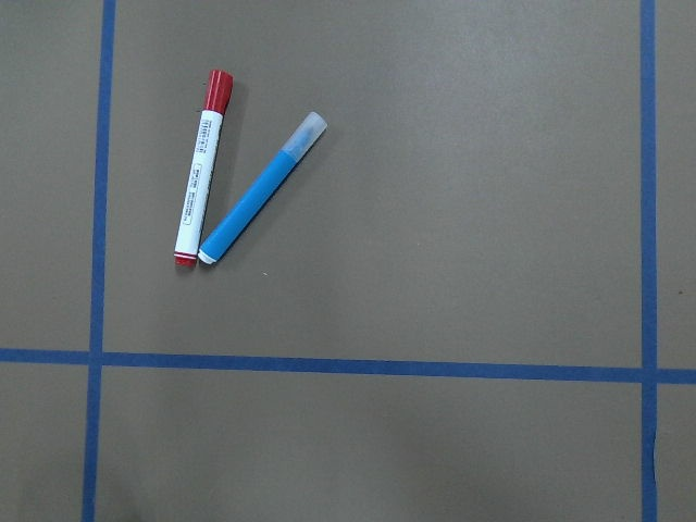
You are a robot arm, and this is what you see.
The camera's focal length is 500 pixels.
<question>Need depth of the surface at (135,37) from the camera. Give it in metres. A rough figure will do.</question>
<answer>0.38</answer>
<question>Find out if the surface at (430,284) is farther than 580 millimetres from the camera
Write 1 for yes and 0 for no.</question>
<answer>0</answer>
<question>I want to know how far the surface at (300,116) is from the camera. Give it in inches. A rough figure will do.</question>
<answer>15</answer>
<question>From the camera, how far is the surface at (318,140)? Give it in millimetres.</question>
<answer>369</answer>
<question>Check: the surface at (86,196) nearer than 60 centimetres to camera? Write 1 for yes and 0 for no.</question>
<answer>1</answer>
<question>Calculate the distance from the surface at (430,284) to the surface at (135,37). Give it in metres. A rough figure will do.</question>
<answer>0.29</answer>
